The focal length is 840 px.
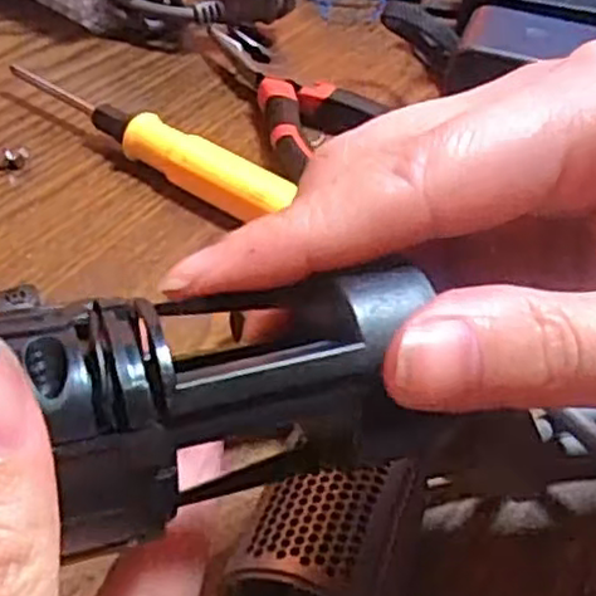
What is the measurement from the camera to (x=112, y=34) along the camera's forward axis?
1.395ft

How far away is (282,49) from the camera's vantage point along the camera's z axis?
43.9 cm

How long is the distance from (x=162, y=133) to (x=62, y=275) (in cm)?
7.5

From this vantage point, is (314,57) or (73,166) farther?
(314,57)

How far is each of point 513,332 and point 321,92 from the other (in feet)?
0.892

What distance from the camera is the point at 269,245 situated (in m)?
0.124

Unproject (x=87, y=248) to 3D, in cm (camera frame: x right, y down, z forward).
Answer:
(-7.6, -1.8, 30.3)

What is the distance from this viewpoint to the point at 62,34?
0.435 metres

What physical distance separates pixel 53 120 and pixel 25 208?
0.064 m

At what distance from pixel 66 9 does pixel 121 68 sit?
0.051 meters

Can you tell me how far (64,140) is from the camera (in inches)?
13.95

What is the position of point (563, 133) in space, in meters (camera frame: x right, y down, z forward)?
(0.041, -0.026, 0.129)

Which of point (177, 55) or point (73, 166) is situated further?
point (177, 55)

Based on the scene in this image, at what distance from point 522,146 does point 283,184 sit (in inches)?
7.34

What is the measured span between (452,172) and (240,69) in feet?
0.945

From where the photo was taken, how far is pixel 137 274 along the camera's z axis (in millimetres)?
295

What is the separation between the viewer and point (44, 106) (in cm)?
37.3

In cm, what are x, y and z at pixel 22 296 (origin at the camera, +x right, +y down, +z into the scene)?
(-9.1, -0.1, 27.8)

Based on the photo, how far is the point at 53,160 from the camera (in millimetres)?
344

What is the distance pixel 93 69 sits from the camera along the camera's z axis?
40.1cm
